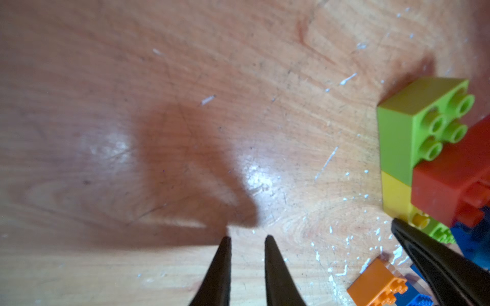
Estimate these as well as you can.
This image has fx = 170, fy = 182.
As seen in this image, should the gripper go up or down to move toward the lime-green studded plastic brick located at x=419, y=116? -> Up.
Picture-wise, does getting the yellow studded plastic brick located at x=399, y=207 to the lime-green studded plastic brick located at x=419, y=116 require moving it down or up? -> Up.
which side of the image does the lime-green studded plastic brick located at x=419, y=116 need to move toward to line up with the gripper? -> Left.
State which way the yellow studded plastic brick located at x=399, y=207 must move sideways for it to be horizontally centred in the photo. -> Left.
